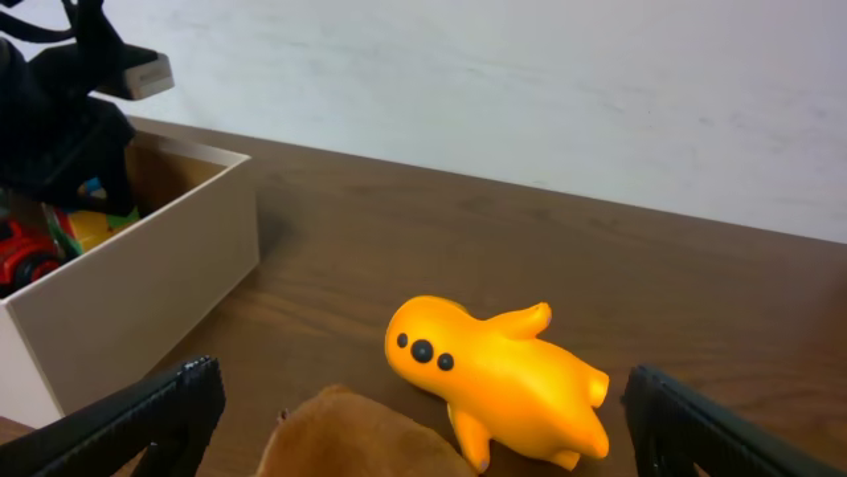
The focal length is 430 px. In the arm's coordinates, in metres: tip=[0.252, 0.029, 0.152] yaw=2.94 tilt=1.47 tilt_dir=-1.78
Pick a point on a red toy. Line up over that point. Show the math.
Red toy: pixel (20, 252)
Going straight down, the gripper lands: below the image
Offset right in the image ≈ -0.275 m
Offset up in the image ≈ 0.186 m
Image right, in the arm's axes = (cos(yaw), sin(yaw)) = (cos(2.94), sin(2.94)) = (-0.980, 0.200)
Image up, in the arm's axes = (-sin(yaw), cos(yaw)) = (-0.200, -0.980)
Move = offset right × image right + offset up × image up = -0.275 × (-0.980, 0.200) + 0.186 × (-0.200, -0.980) = (0.232, -0.237) m
New position = tip + move = (0.252, 0.029) + (0.232, -0.237) = (0.484, -0.208) m
Length of the move = √(0.232² + (-0.237)²) = 0.332 m
Lined up before the move (within 0.02 m)? 0.332 ≥ 0.02, so no
